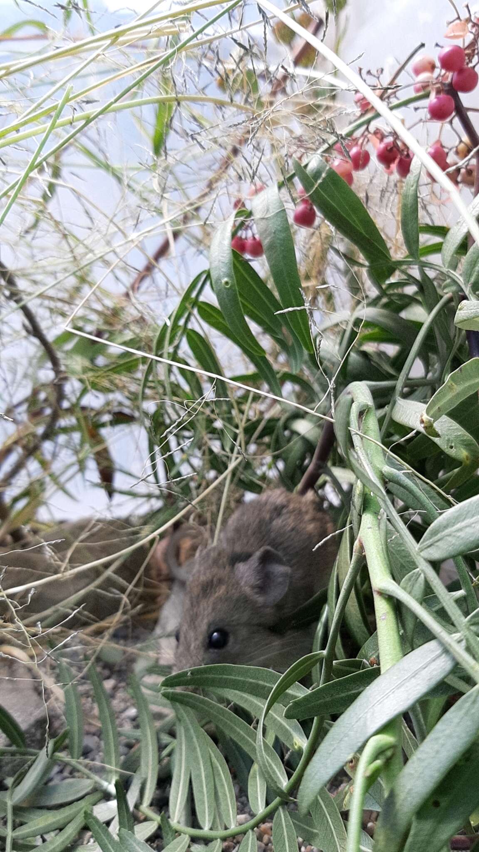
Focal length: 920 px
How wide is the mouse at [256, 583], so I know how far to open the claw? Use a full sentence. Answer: The width of the mouse at [256, 583] is 4.5 cm.
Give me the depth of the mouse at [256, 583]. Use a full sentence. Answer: The z-distance from the camera to the mouse at [256, 583] is 29.9 cm.
